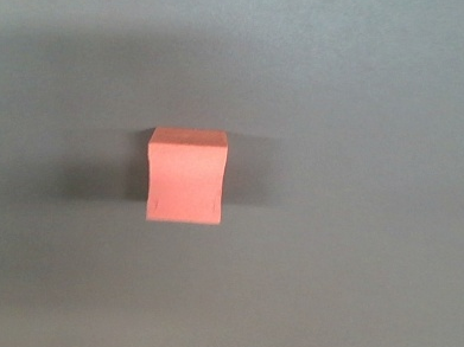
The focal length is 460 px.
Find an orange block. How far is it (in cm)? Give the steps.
Position in the image: (188, 159)
Edges: (150, 173), (222, 177)
Apparent span = √((222 - 150)² + (177 - 173)²) = 72 px
True span ≈ 5.6 cm
Distance from the camera = focal length × true span / apparent span = 460 × 5.6 / 72 = 35.8 cm
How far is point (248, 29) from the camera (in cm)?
36.9
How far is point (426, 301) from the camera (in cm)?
46.2
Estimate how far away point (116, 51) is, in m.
0.379
